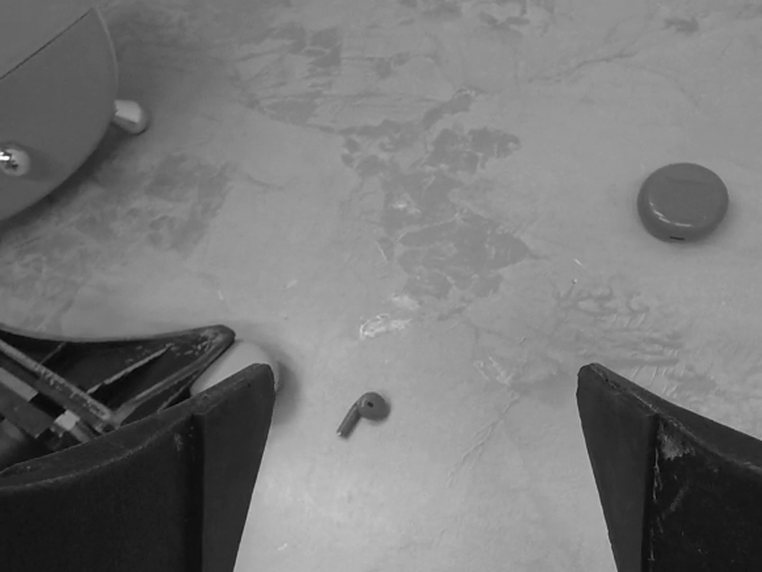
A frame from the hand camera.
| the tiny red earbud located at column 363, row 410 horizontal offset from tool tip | Left: 4 cm. |
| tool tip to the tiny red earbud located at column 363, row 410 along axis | 6 cm. |
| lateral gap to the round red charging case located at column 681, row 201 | Right: 15 cm. |
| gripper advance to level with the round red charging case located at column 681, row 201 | 16 cm. |
